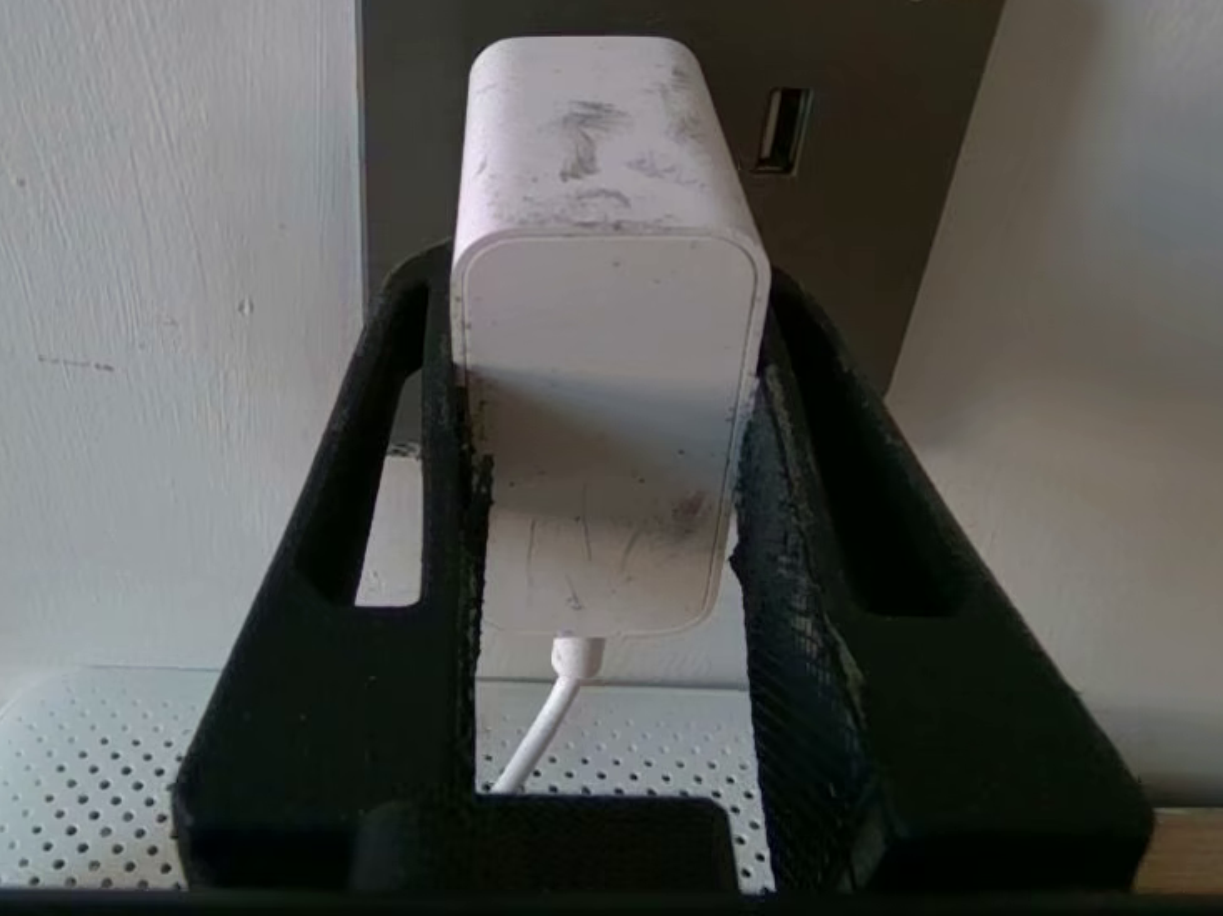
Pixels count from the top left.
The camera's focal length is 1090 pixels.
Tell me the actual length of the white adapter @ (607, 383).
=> 2.8 inches
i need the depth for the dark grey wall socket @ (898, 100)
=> 6.2 inches
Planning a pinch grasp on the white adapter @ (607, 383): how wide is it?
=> 1.2 inches
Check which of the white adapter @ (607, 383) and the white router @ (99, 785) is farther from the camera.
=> the white router
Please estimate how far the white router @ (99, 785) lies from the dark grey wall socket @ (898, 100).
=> 7.4 inches
